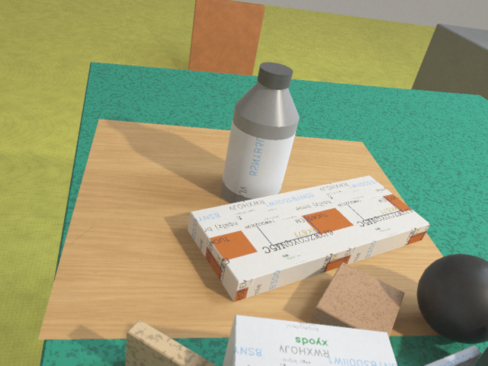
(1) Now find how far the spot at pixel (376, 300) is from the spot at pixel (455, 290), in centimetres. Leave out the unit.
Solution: 5.7
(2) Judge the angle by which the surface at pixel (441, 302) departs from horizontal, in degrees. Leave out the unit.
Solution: 76
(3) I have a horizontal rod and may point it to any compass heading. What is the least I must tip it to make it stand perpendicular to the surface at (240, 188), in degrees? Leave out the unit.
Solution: 0
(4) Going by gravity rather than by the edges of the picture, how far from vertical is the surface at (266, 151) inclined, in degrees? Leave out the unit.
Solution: 0
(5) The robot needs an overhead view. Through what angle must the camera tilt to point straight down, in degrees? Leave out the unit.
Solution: 57
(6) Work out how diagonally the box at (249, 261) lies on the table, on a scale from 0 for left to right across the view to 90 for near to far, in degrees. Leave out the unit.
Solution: 30
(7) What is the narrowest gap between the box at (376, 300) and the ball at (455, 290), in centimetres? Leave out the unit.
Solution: 0.9
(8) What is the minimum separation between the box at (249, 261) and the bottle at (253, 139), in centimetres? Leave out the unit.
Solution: 0.4
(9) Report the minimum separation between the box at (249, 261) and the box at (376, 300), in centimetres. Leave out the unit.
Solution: 0.9
